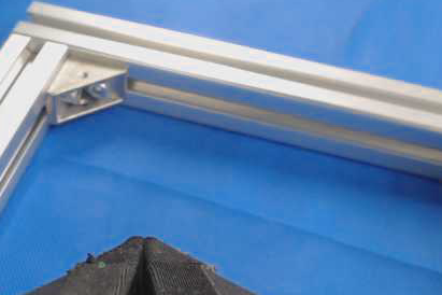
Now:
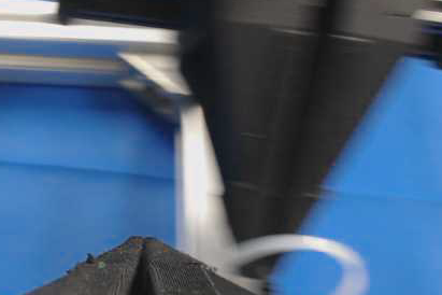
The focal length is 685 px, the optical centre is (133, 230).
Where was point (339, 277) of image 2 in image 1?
out of view
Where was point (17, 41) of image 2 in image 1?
[410, 128]
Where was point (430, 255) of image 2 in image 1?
out of view
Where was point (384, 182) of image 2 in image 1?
out of view
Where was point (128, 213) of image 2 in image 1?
out of view
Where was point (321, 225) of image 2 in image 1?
out of view
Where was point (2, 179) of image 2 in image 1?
[378, 275]
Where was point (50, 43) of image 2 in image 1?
out of view
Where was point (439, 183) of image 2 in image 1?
out of view
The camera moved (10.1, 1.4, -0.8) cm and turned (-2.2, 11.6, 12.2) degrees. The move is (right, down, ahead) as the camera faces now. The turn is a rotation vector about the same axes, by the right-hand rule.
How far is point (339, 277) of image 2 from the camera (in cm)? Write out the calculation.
Match in image 1: out of view, so can't triangulate
Estimated depth ≈ 28.3 cm
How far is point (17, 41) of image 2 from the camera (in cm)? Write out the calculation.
Match in image 1: (410, 128)
Lens distortion: small
With the camera's turn undone = (410, 128) rotated by (2.2, -11.6, -12.2) degrees = (233, 68)
Shift in x = 233 - 17 = 216 px
Pixels from centre = 233 - 133 = 100 px
Depth = (focal length × move right - pixels from centre × move ahead) / shift = (685 × 10.1 - 100 × (-0.8)) / 216 = (6918.5 - (-80)) / 216 = 6998.5 / 216 = 32.4 cm
